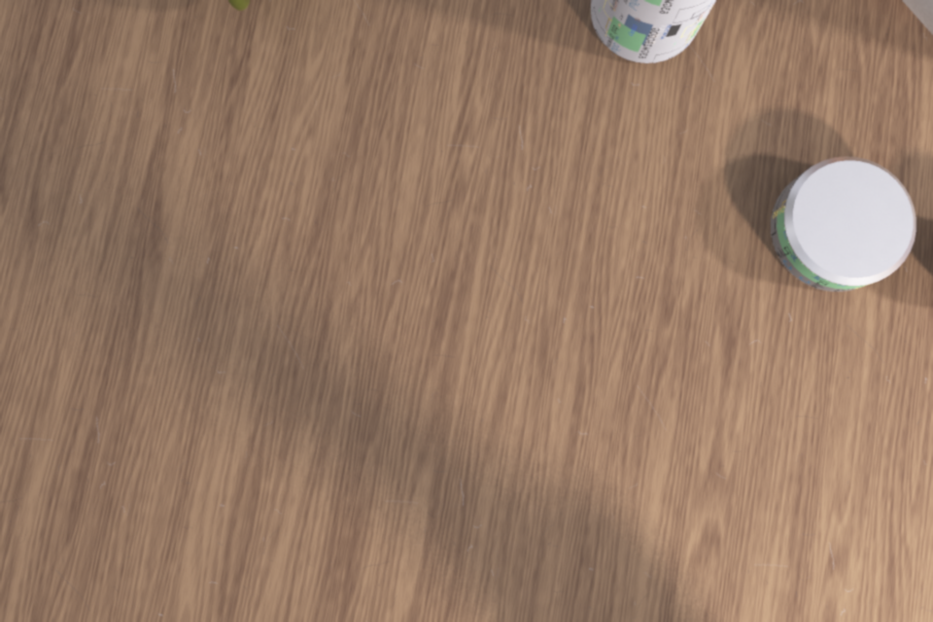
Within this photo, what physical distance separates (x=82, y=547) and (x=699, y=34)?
21.25 inches

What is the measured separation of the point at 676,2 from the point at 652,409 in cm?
25.5

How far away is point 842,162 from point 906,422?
17.6 cm

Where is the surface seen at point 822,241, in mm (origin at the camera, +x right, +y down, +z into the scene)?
(227, -44, 571)

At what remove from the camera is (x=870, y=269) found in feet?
1.867

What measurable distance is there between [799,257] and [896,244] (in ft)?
0.202

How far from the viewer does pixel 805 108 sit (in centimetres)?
61.9

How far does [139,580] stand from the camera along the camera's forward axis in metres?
0.577

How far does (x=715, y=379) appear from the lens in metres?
0.595

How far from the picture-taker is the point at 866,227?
0.572 meters

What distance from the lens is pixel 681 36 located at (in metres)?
0.582

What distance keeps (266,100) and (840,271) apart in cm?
39.7

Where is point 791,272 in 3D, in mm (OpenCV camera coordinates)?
(217, -26, 598)

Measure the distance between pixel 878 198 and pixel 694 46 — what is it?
0.162 metres

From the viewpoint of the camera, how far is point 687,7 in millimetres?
537

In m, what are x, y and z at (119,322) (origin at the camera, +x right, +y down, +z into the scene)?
(-0.232, 0.007, 0.599)

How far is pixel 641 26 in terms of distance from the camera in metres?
0.566

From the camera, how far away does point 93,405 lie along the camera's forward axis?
0.591 meters
